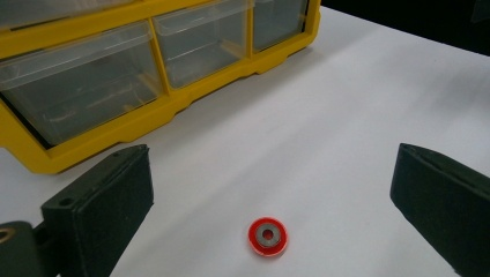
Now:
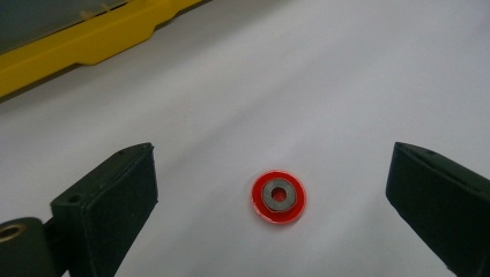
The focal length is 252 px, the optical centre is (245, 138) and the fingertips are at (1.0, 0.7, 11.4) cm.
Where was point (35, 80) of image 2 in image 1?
[89, 155]
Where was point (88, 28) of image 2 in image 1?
[129, 118]
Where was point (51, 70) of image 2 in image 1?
[101, 148]
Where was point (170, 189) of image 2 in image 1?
[180, 236]
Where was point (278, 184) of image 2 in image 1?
[267, 227]
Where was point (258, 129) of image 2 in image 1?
[252, 187]
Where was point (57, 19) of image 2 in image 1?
[109, 112]
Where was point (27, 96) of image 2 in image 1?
[81, 166]
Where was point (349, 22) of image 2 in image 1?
[321, 103]
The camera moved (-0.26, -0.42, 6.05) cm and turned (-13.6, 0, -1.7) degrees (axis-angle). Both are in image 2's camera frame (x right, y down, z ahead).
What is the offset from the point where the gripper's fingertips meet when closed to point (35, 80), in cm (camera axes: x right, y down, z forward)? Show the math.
In image 1: (89, 155)
Lens distortion: small
Corrected for the turn = (89, 155) rotated by (13.6, 0, 1.7) degrees = (87, 90)
Disparity in x = 87 - 35 = 52 px
Pixels from centre = 87 - 245 = -158 px
Depth = (focal length · move right - pixels from centre · move ahead) / disparity = (252 · (-0.26) - (-158) · 6.05) / 52 = (-65.52 - (-955.9)) / 52 = 890.38 / 52 = 17.1 cm
Right of the camera ≈ -14.4 cm
Down from the camera ≈ -4.0 cm
Offset = (right, down, depth) - fingertips = (-14.4, -4.0, 17.1) - (1.0, 0.7, 11.4) = (-15.4, -4.7, 5.7) cm
Between the fingers? no
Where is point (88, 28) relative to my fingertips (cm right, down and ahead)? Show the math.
In image 1: (129, 118)
Lens distortion: small
Corrected for the turn = (129, 118) rotated by (13.6, 0, 1.7) degrees = (125, 52)
Disparity in x = 125 - 88 = 37 px
Pixels from centre = 125 - 245 = -120 px
Depth = (focal length · move right - pixels from centre · move ahead) / disparity = (252 · (-0.26) - (-120) · 6.05) / 37 = (-65.52 - (-726)) / 37 = 660.48 / 37 = 17.9 cm
Right of the camera ≈ -11.3 cm
Down from the camera ≈ -7.9 cm
Offset = (right, down, depth) - fingertips = (-11.3, -7.9, 17.9) - (1.0, 0.7, 11.4) = (-12.3, -8.6, 6.5) cm
Between the fingers? no
